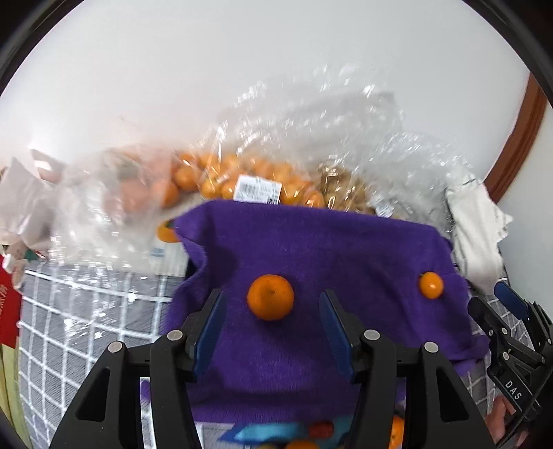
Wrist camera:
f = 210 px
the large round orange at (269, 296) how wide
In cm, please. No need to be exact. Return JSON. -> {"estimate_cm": 4}
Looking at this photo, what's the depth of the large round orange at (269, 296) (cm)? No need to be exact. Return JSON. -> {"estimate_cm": 17}
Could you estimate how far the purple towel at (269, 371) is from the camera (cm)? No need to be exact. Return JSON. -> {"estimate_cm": 16}
